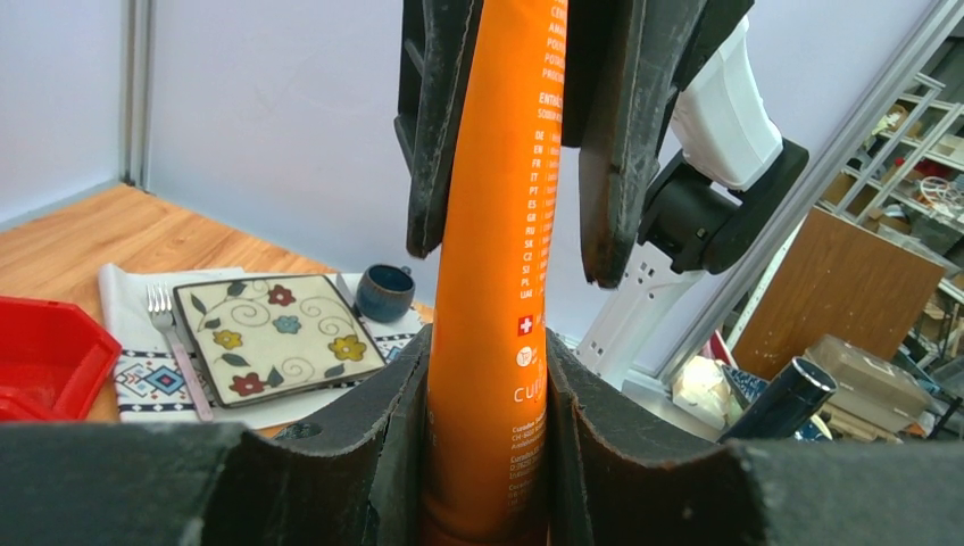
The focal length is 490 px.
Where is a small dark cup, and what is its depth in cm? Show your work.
Position in the image: (387, 284)
Endpoints: (380, 322), (389, 265)
Apparent size = √((389 − 380)² + (322 − 265)²) = 58 px
True size ≈ 9.1 cm
Depth = focal length × true size ÷ apparent size = 490 × 9.1 ÷ 58 = 76.9 cm
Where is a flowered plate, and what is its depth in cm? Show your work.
Position in the image: (279, 336)
Endpoints: (197, 348), (353, 314)
Apparent size = √((353 − 197)² + (348 − 314)²) = 160 px
True size ≈ 20.5 cm
Depth = focal length × true size ÷ apparent size = 490 × 20.5 ÷ 160 = 62.8 cm
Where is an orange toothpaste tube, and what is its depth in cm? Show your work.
Position in the image: (483, 488)
Endpoints: (440, 269), (544, 273)
Apparent size = √((544 − 440)² + (273 − 269)²) = 104 px
True size ≈ 1.8 cm
Depth = focal length × true size ÷ apparent size = 490 × 1.8 ÷ 104 = 8.5 cm
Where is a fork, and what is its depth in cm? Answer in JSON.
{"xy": [158, 295], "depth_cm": 61.4}
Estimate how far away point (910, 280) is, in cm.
213.8
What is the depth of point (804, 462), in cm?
3.3
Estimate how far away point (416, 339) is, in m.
0.128
